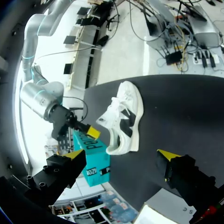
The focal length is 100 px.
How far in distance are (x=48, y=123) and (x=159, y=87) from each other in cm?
336.2

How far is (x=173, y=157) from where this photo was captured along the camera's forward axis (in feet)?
0.205

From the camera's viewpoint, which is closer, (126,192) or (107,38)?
(126,192)

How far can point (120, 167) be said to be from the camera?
0.474 meters

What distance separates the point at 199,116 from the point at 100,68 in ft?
9.019

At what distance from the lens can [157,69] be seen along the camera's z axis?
969 mm

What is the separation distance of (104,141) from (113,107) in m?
0.346

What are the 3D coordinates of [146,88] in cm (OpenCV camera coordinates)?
(12.6, -8.8, 34.0)

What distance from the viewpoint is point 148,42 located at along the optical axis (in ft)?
2.545

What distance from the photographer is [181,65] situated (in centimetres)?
70.3

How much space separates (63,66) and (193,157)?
3.507 m

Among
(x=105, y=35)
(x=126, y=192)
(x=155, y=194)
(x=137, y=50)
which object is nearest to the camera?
(x=155, y=194)

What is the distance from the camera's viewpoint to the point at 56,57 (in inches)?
98.74

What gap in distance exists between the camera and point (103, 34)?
2.659m

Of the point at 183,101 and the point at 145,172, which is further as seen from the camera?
the point at 145,172

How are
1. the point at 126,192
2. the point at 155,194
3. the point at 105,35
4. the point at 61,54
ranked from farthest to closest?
the point at 61,54 > the point at 105,35 > the point at 126,192 > the point at 155,194

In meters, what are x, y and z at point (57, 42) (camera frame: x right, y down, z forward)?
(-1.955, -2.374, 2.375)

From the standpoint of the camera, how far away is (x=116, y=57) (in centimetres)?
188.3

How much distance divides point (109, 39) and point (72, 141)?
3212 mm

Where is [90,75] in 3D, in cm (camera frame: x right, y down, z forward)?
(-78.3, -128.9, 326.5)

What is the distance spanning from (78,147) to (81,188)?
2689 mm

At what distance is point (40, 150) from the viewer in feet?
8.800

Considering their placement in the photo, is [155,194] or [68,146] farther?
[68,146]
